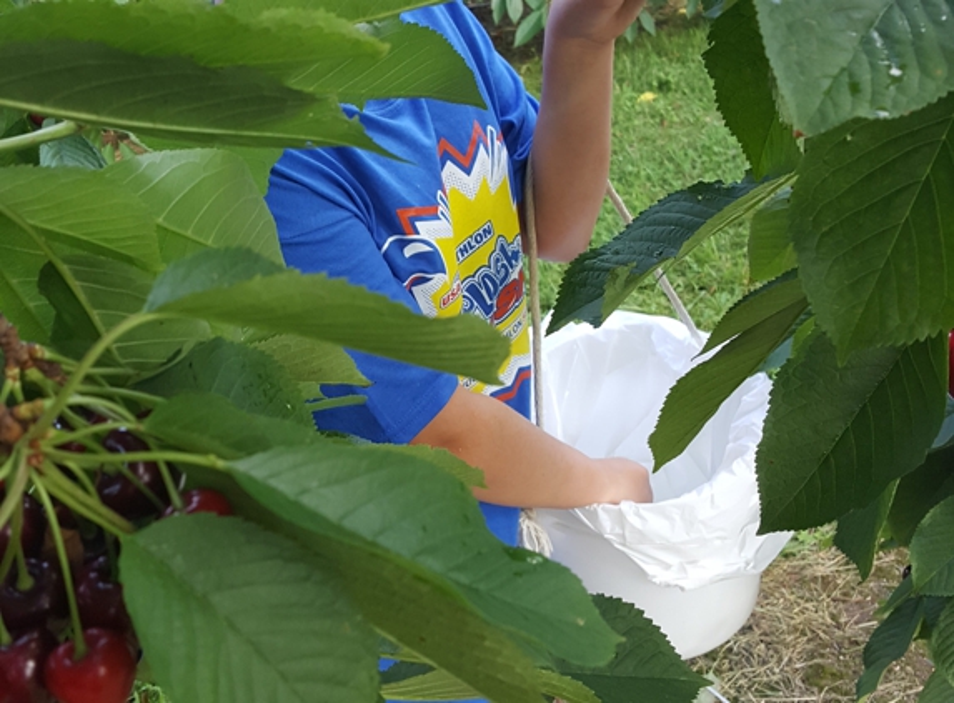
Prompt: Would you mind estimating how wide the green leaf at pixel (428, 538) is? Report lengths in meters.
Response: 0.053

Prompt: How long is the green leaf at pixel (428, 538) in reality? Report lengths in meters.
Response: 0.115

